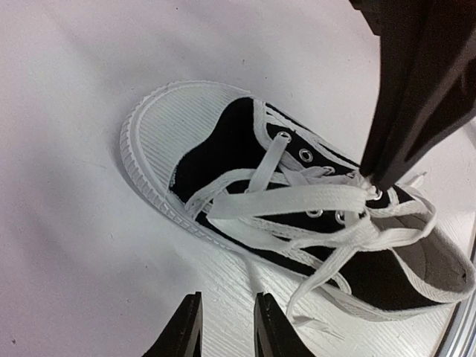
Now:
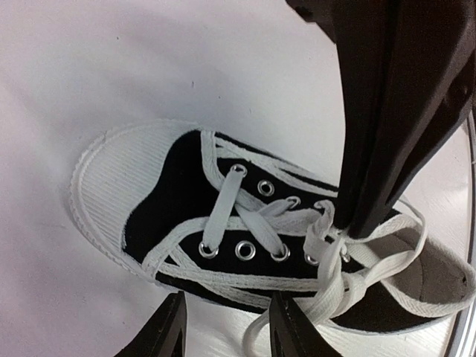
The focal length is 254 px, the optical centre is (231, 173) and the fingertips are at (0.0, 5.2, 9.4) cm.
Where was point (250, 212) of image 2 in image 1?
[292, 171]
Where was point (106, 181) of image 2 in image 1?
[165, 124]
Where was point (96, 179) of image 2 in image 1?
[155, 121]
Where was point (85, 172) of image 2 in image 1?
[145, 113]
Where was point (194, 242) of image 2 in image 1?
[240, 188]
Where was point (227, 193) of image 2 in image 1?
[273, 152]
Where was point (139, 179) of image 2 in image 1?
[195, 128]
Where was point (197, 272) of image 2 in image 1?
[238, 216]
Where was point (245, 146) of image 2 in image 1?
[290, 119]
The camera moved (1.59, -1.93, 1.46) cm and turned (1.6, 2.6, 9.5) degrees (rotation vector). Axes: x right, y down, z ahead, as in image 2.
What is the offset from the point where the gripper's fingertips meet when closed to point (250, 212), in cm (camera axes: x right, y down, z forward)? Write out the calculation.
Same point in image 1: (292, 171)
Lens distortion: small
With the camera's turn undone = (292, 171) rotated by (-1.6, -2.6, -9.5) degrees = (279, 169)
Disparity in y = 169 - 212 = -43 px
Pixels from centre = 169 - 173 = -4 px
Depth = (focal length · move down - pixels from centre · move ahead) / disparity = (254 · (-1.93) - (-4) · 1.46) / (-43) = (-490.22 - (-5.84)) / (-43) = -484.38 / (-43) = 11.3 cm
Right of the camera = (x - centre x) · depth / focal length = (250 - 231) · 11.3 / 254 = 0.8 cm
Down from the camera = (y - centre y) · depth / focal length = (212 - 173) · 11.3 / 254 = 1.7 cm
Offset = (right, down, depth) - fingertips = (0.8, 1.7, 11.3) - (0.0, 5.2, 9.4) = (0.8, -3.5, 1.9) cm
Between the fingers? no
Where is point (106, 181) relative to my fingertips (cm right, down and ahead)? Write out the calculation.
Same point in image 1: (165, 124)
Lens distortion: too large to triangulate
Depth by eye ≈ 11.1 cm
Right of the camera ≈ -6.0 cm
Down from the camera ≈ 0.3 cm
Offset = (right, down, depth) - fingertips = (-6.0, 0.3, 11.1) - (0.0, 5.2, 9.4) = (-6.0, -4.9, 1.7) cm
Between the fingers? no
